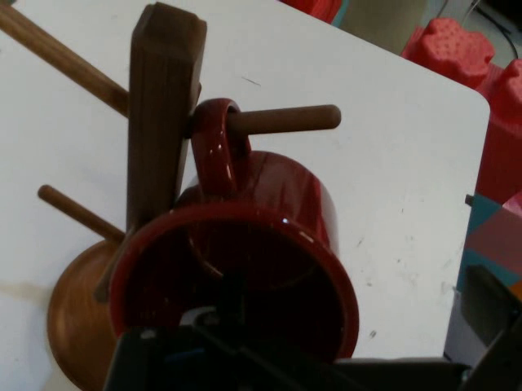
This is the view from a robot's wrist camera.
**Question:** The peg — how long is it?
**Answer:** 4.3 cm

